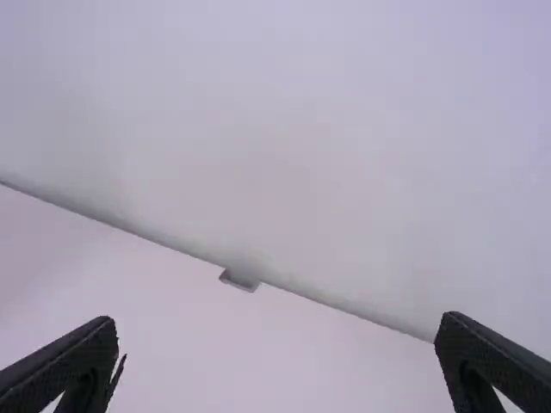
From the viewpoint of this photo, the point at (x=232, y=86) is 453 mm away.
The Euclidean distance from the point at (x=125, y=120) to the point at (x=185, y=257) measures 250 mm.
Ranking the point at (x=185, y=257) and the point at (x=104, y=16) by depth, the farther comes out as the point at (x=185, y=257).
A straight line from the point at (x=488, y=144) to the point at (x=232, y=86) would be 322 mm long.
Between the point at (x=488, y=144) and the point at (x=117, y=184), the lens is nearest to the point at (x=488, y=144).
